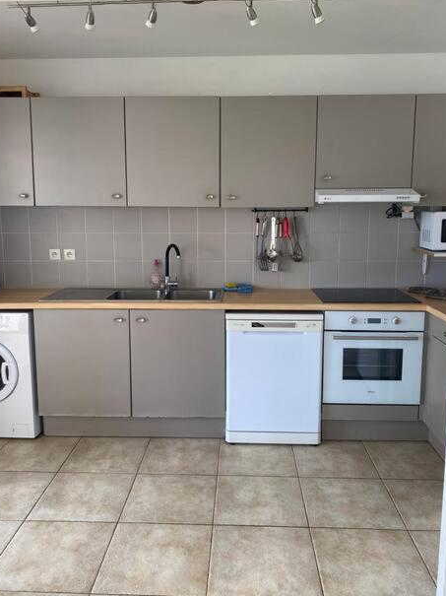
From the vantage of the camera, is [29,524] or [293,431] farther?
[293,431]

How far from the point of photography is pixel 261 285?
3599 mm

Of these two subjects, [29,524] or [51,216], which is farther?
[51,216]

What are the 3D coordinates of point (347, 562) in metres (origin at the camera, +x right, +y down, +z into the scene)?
(0.52, 1.10, 2.16)

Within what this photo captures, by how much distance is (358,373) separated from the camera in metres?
3.14

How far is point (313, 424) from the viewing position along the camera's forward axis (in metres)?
3.15

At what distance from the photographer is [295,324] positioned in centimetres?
304

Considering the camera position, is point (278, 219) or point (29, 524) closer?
point (29, 524)

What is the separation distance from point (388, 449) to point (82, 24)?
3.03 meters

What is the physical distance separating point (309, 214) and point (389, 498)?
1832 mm

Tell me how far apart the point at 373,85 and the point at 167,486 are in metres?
2.82

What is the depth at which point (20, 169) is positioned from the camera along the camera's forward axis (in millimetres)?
3217

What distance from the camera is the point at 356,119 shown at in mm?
3107

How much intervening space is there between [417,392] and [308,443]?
2.40 ft

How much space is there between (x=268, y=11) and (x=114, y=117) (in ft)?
3.66

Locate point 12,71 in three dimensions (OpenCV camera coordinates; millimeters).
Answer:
(-1433, -1541, 3453)

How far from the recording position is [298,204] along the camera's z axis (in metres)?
3.21

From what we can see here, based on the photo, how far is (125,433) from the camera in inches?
130

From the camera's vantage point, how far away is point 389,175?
3141 mm

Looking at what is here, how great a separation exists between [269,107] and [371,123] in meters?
0.63

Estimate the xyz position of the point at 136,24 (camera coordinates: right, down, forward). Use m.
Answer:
(-0.48, -1.51, 2.79)
